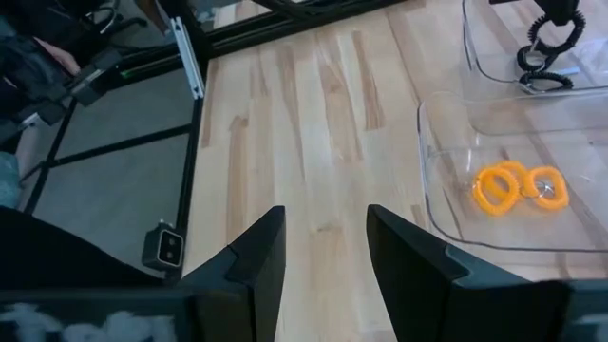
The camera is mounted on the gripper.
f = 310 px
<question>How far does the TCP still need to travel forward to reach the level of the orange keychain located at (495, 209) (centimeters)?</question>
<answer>21.5 cm.</answer>
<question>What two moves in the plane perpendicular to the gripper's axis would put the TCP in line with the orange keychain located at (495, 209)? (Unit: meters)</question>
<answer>Right: 0.208 m; down: 0.110 m.</answer>
